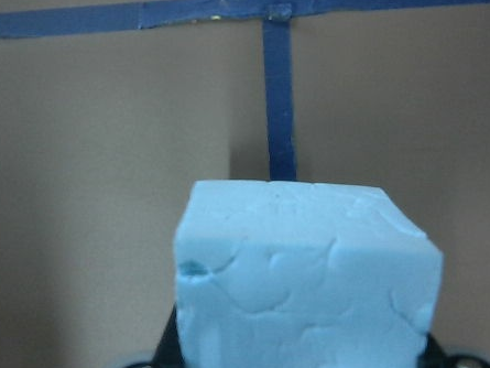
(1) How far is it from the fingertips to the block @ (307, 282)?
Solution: 5.7 cm.
